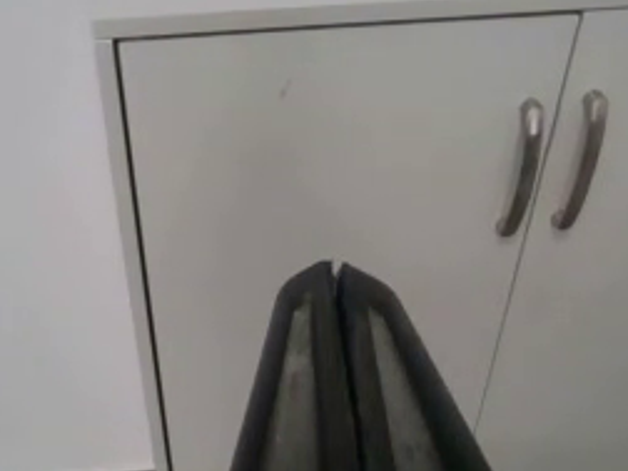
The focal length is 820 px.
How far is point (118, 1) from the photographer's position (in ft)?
1.244

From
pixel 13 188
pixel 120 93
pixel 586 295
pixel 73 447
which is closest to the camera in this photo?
pixel 120 93

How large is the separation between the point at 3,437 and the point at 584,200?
2.202 ft

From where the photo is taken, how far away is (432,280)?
501 millimetres

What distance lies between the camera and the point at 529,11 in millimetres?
410

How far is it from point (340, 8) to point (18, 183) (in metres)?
0.413

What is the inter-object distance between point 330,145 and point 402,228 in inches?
2.91

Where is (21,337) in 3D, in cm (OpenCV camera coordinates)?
(-29.1, 10.1, 78.8)

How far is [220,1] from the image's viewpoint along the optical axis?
379mm

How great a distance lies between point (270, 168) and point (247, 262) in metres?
0.061

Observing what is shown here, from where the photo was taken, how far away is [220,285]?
1.510 feet

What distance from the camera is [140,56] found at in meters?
0.375

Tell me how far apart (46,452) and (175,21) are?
0.670m

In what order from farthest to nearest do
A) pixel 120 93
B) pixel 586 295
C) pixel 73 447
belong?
pixel 73 447 > pixel 586 295 > pixel 120 93

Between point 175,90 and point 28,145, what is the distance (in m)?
0.338

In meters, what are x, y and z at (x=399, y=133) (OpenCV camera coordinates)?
(0.044, -0.051, 0.433)

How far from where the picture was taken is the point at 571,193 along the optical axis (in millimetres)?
476

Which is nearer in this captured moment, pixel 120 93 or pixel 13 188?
pixel 120 93

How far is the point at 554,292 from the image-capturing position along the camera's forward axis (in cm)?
53.3

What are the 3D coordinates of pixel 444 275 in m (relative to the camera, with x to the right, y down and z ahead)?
(0.078, 0.025, 0.500)

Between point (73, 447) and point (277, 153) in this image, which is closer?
point (277, 153)

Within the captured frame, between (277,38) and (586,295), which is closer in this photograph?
(277,38)

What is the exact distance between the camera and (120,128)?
1.267 feet
